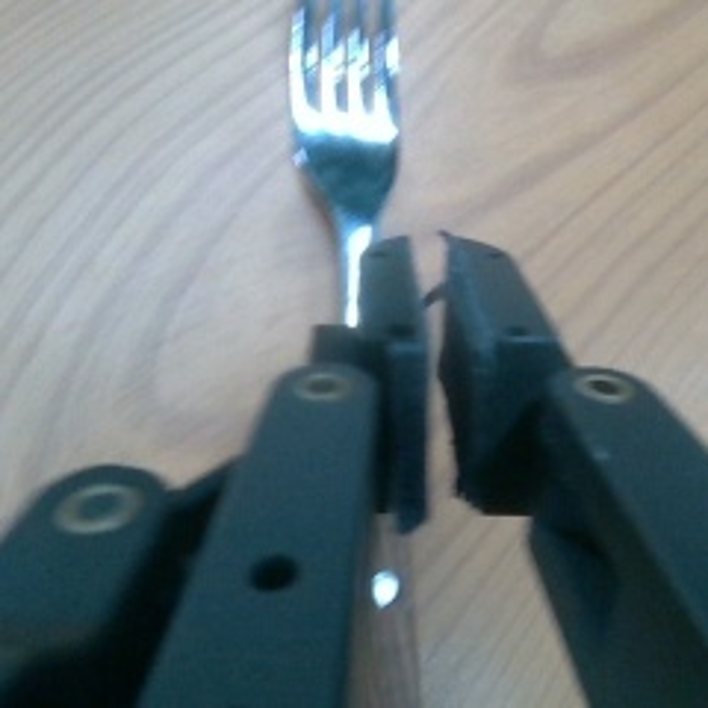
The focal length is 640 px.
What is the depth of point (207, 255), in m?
0.136
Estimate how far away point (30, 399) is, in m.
0.125
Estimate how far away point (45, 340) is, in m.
0.127
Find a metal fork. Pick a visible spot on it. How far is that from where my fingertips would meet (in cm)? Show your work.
Where the fingertips would meet: pixel (412, 326), depth ~ 10.8 cm
Metal fork: pixel (343, 51), depth ~ 14.7 cm
Ahead = object depth - fingertip depth = 14.7 - 10.8 = 3.9 cm
Right of the fingertips ~ -1.4 cm
Down from the fingertips ~ -6.5 cm
Total distance = sqrt(ahead**2 + right**2 + down**2) = sqrt(3.9**2 + (-1.4)**2 + (-6.5)**2) = 7.7 cm
